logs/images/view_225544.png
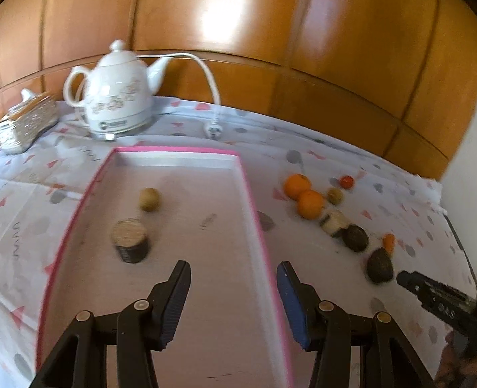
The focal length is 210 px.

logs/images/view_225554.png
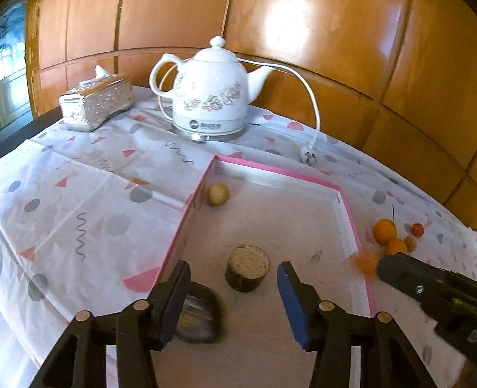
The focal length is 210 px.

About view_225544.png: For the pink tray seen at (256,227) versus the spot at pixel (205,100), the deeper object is the spot at pixel (205,100).
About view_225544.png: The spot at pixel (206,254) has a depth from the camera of 192 millimetres.
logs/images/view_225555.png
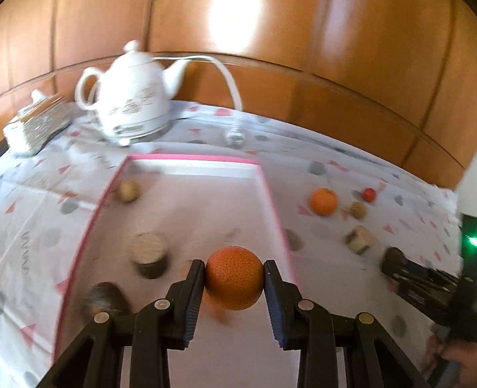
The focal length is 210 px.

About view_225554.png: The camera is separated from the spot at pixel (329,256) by 211 millimetres.
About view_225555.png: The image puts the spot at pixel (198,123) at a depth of 435 millimetres.
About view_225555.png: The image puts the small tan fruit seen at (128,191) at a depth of 213 millimetres.
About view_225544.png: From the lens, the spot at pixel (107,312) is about 124 millimetres away.
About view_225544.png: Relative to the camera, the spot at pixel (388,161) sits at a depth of 526 millimetres.
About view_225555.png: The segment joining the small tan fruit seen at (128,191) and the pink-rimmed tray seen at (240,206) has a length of 136 millimetres.
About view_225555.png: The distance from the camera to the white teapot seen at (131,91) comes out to 282 millimetres.
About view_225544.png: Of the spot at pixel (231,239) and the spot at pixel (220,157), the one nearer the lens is the spot at pixel (231,239).
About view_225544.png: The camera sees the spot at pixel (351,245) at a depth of 238 millimetres.
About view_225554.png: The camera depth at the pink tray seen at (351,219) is 228 millimetres.
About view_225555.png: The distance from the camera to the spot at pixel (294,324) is 67 millimetres.
